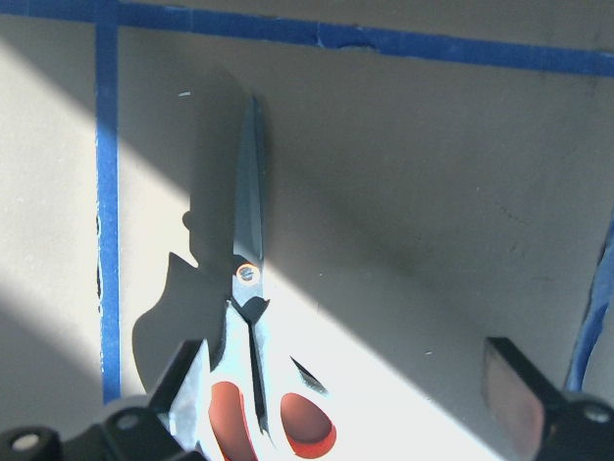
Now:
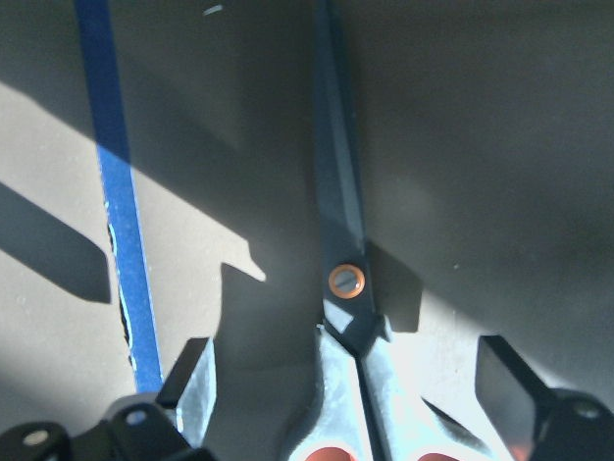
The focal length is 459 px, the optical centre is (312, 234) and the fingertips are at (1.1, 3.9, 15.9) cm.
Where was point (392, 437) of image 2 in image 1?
[265, 379]
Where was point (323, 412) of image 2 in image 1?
[223, 357]
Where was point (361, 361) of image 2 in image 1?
[252, 327]
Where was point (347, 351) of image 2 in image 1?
[243, 319]
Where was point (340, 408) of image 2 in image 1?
[235, 356]
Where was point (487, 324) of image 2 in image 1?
[337, 314]
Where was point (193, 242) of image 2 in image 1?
[153, 235]
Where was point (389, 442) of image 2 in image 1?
[264, 382]
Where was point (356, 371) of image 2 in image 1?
[248, 332]
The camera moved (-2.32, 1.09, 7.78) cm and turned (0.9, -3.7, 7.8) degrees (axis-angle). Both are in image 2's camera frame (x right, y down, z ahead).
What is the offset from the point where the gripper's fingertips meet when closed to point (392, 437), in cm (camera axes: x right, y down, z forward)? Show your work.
Match in image 1: (265, 379)
Lens distortion: small
With the camera's turn undone = (265, 379) rotated by (-0.9, 3.7, -7.8) degrees = (315, 390)
Shift in x = 315 - 392 = -77 px
Pixels from centre = 315 - 312 = 3 px
Depth = (focal length × move right - pixels from centre × move ahead) / shift = (459 × (-2.32) - 3 × 7.78) / (-77) = (-1064.88 - 23.34) / (-77) = -1088.22 / (-77) = 14.1 cm
Right of the camera = (x - centre x) × depth / focal length = (392 - 312) × 14.1 / 459 = 2.5 cm
Down from the camera = (y - centre y) × depth / focal length = (437 - 234) × 14.1 / 459 = 6.2 cm
From the fingertips = (right, down, depth) - fingertips = (2.5, 6.2, 14.1) - (1.1, 3.9, 15.9) = (1.4, 2.3, -1.8) cm
Is that point where the fingertips would close? no
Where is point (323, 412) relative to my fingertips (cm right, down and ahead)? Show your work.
Match in image 1: (223, 357)
Lens distortion: small
With the camera's turn undone = (223, 357) rotated by (-0.9, 3.7, -7.8) degrees = (271, 372)
Shift in x = 271 - 323 = -52 px
Pixels from centre = 271 - 312 = -41 px
Depth = (focal length × move right - pixels from centre × move ahead) / shift = (459 × (-2.32) - (-41) × 7.78) / (-52) = (-1064.88 - (-318.98)) / (-52) = -745.9 / (-52) = 14.3 cm
Right of the camera = (x - centre x) × depth / focal length = (323 - 312) × 14.3 / 459 = 0.3 cm
Down from the camera = (y - centre y) × depth / focal length = (412 - 234) × 14.3 / 459 = 5.5 cm
From the fingertips = (right, down, depth) - fingertips = (0.3, 5.5, 14.3) - (1.1, 3.9, 15.9) = (-0.8, 1.6, -1.6) cm
Is that point where the fingertips would close? maybe
